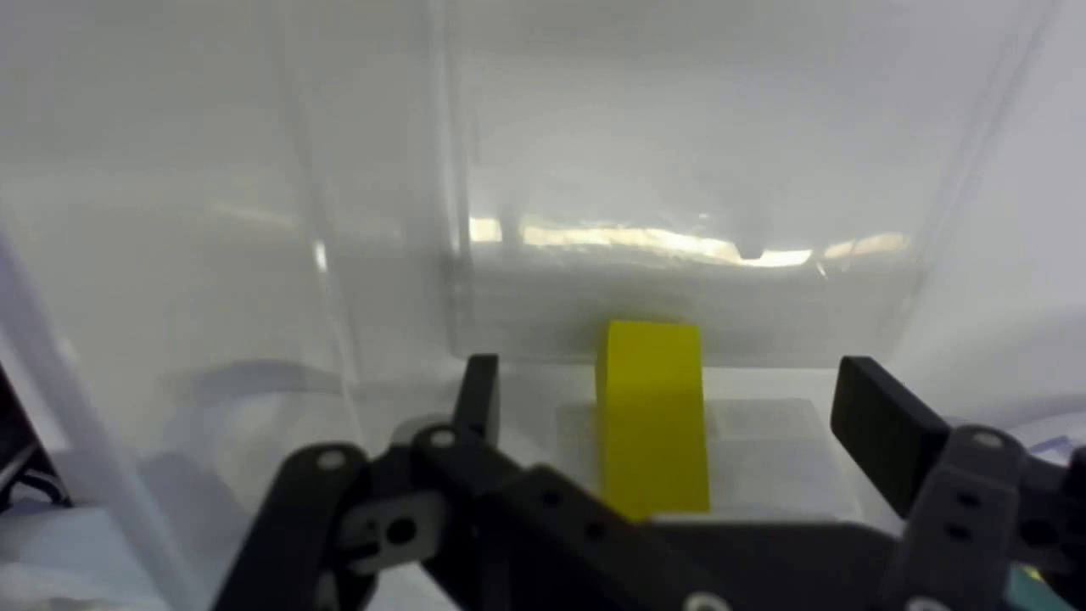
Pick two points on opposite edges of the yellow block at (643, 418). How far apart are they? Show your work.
Real size: about 2.9 cm
Edge pixels: (597, 421), (703, 416)
Size in pixels = sqrt((703 - 597)^2 + (421 - 416)^2) = 106 px
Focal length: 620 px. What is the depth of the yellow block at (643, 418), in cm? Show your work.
Distance = focal length * real size / size in pixels = 620 * 2.9 / 106 = 17.0 cm
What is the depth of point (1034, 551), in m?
0.114
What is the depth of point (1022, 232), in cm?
18.3
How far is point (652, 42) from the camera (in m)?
0.148
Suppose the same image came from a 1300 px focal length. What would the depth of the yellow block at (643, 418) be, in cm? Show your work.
Distance = focal length * real size / size in pixels = 1300 * 2.9 / 106 = 35.6 cm
